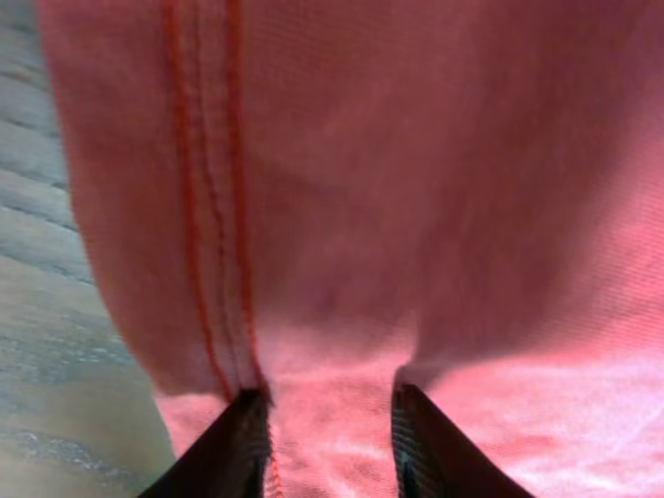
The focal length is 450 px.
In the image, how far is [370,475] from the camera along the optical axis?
0.375ft

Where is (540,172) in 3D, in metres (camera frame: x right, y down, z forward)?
(0.034, -0.012, 0.073)

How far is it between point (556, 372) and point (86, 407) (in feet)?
0.331

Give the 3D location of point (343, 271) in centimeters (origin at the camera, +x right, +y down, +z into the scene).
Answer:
(0.2, 0.4, 7.9)

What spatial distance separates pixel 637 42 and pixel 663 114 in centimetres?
1.3

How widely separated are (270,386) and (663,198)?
8.0 cm

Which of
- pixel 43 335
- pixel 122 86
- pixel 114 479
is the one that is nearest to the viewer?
pixel 122 86

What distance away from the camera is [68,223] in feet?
0.231

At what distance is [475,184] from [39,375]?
91mm

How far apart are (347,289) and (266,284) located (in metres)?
0.015

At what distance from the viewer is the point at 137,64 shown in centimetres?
5.9

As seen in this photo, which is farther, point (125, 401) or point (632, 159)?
point (125, 401)

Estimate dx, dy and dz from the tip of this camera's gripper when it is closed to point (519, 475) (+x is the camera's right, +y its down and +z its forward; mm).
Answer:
(51, 26, 24)

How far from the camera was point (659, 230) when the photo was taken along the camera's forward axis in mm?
79

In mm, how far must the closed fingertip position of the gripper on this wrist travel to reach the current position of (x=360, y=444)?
19

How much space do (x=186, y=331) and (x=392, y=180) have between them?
0.046m

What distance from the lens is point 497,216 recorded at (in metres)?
0.077

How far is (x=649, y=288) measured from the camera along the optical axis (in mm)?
85

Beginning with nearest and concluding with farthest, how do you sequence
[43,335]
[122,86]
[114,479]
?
1. [122,86]
2. [43,335]
3. [114,479]

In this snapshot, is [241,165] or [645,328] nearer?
[241,165]

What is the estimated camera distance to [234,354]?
0.086 m

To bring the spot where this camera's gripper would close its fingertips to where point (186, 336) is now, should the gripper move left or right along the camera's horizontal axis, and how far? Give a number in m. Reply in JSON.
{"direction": "left", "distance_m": 0.026}

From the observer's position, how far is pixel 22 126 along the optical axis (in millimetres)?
62

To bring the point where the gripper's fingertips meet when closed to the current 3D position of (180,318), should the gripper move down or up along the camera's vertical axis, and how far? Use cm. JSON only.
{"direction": "up", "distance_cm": 2.1}

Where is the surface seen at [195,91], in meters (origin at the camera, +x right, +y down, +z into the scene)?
(-0.019, -0.021, 0.061)

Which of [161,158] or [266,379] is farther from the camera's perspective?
[266,379]

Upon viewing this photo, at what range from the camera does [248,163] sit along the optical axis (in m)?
0.067
